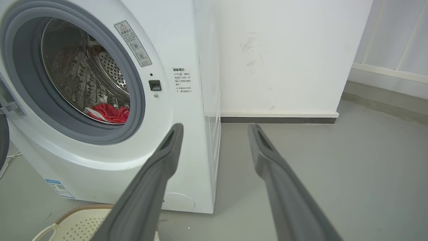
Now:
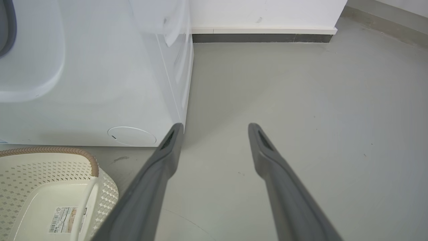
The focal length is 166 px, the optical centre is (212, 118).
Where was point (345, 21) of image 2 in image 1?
[348, 104]
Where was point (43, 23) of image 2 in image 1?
[152, 131]
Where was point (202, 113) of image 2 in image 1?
[228, 184]
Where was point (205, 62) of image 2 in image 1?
[230, 140]
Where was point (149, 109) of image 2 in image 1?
[196, 180]
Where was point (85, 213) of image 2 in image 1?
out of view
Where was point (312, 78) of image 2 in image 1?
[322, 155]
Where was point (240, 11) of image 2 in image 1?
[257, 103]
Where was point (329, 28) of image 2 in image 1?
[331, 113]
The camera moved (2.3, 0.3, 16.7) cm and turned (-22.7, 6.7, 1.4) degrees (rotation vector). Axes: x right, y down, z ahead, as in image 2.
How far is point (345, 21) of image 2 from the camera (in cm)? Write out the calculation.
Match in image 1: (348, 104)
Lens distortion: too large to triangulate
Estimated depth ≈ 94.6 cm
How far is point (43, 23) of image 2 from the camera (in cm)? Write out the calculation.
Match in image 1: (152, 131)
Lens distortion: too large to triangulate
Estimated depth ≈ 19.7 cm
